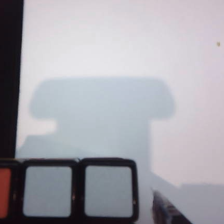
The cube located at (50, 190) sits 0.02 metres from the gripper's fingertips.
